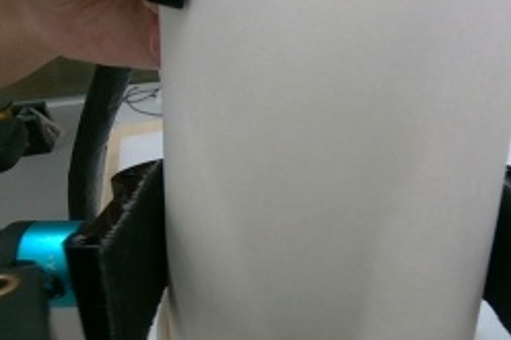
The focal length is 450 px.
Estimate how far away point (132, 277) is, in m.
0.083
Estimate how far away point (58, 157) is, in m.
2.066
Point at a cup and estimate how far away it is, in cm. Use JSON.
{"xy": [328, 205], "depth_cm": 6.9}
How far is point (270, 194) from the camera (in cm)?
7.0
